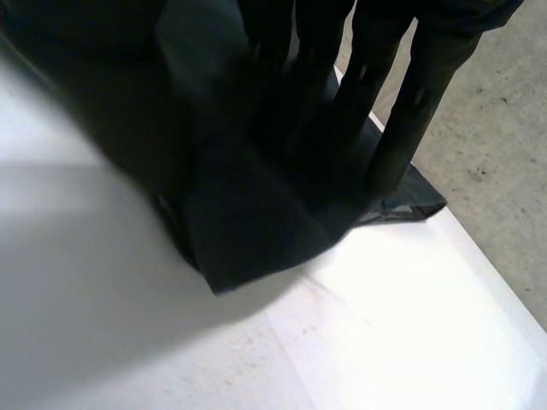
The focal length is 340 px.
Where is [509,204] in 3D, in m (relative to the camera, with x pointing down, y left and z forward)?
(0.004, -0.386, 0.538)

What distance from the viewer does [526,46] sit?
514 mm

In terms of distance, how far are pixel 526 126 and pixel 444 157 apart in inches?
4.87

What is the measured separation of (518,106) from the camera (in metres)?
0.52

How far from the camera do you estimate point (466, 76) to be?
562 millimetres

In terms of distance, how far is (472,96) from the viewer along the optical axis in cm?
55.9

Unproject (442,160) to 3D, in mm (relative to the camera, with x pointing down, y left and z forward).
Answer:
(-74, -304, 592)

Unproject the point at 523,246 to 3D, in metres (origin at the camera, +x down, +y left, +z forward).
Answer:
(0.071, -0.403, 0.532)

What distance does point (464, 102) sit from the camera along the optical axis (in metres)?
0.57

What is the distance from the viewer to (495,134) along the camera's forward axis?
0.54 metres

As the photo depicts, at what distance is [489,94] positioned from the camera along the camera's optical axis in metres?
0.55

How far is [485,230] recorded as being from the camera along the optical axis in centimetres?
56.0

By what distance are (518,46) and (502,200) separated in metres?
0.24

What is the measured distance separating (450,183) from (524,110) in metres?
0.15

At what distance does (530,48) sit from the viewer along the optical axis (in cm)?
51.0
